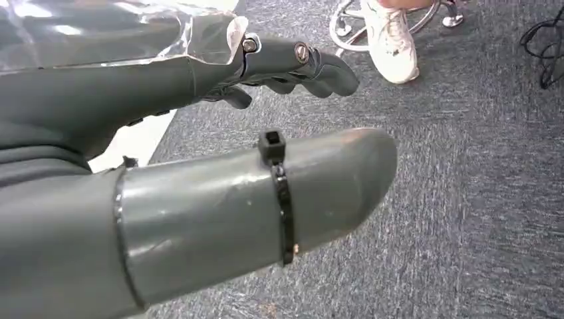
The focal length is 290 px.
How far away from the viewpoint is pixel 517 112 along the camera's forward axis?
1.736 ft

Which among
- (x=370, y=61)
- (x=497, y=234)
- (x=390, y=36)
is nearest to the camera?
(x=497, y=234)

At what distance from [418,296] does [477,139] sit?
1.024 ft

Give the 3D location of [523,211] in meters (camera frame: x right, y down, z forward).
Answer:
(0.383, 0.082, 0.457)

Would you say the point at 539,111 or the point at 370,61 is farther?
the point at 370,61

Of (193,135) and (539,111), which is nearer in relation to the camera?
(539,111)

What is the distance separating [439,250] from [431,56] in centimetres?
45.0

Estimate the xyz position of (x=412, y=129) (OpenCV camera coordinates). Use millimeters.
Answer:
(270, -68, 610)

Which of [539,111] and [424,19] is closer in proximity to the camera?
[539,111]

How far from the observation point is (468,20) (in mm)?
673

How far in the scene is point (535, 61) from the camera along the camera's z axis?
0.56 m

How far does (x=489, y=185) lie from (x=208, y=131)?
0.77 metres

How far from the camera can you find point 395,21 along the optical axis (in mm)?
568

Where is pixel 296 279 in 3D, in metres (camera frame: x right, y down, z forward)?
(0.019, 0.240, 0.574)

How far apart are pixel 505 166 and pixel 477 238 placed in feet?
0.46

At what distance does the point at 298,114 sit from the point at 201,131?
361 millimetres

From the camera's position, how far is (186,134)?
3.229 ft

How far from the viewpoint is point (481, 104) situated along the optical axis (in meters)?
0.57

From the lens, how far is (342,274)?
539 millimetres

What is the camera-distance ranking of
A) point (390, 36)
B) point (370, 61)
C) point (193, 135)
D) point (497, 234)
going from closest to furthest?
point (497, 234), point (390, 36), point (370, 61), point (193, 135)

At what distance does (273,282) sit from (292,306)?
0.207 ft

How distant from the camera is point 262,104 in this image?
873 mm

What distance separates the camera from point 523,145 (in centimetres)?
49.9
